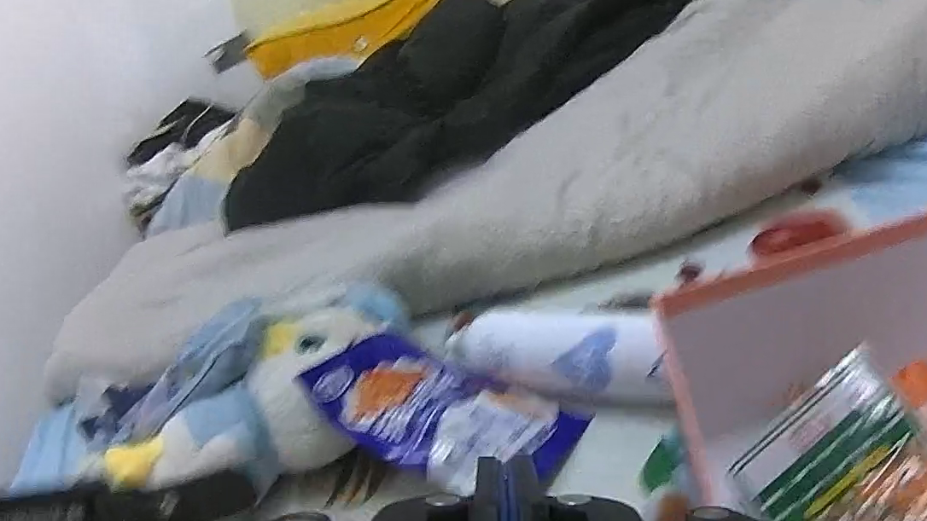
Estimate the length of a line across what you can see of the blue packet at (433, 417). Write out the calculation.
Real size ≈ 18.2 cm
Endpoints: (313, 366), (556, 469)
Size in the image = √((556 − 313)² + (469 − 366)²) = 264 px
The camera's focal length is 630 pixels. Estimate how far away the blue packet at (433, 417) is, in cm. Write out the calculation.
Distance = focal length × real size ÷ size in the image = 630 × 18.2 ÷ 264 = 43.4 cm
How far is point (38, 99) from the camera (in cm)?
131.8
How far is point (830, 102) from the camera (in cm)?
49.4
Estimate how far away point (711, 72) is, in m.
0.629
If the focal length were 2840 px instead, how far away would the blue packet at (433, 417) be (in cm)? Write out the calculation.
Distance = focal length × real size ÷ size in the image = 2840 × 18.2 ÷ 264 = 195.8 cm
